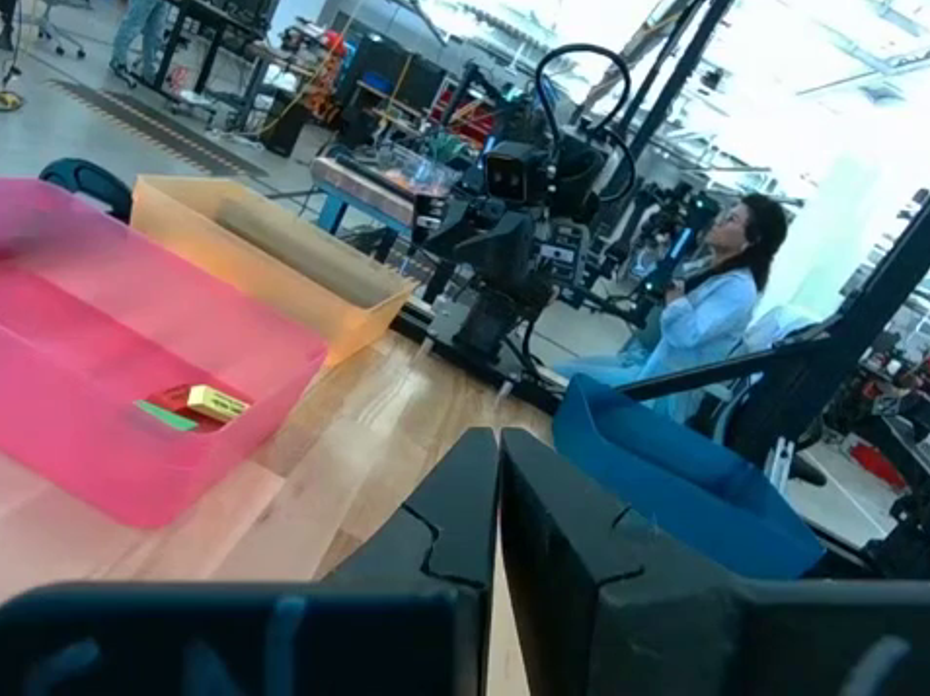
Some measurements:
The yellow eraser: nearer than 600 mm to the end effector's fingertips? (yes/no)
yes
